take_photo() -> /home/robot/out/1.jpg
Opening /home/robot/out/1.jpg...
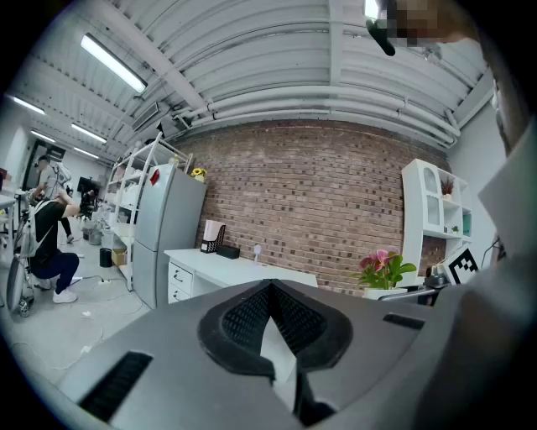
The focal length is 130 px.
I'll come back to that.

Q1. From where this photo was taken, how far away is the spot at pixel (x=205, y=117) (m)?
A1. About 1.58 m

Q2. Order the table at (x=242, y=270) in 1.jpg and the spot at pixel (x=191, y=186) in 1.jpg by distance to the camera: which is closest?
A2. The table at (x=242, y=270) in 1.jpg

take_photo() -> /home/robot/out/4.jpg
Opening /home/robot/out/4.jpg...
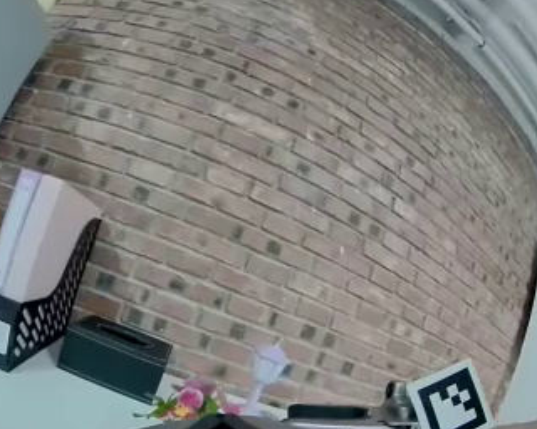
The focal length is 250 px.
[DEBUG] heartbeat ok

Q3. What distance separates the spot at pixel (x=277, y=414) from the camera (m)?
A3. About 0.53 m

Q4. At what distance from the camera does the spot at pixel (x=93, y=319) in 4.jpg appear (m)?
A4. About 0.43 m

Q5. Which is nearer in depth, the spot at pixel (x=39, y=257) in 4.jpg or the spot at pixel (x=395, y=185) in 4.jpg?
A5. The spot at pixel (x=39, y=257) in 4.jpg

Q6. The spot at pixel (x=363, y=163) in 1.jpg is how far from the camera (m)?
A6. About 1.15 m

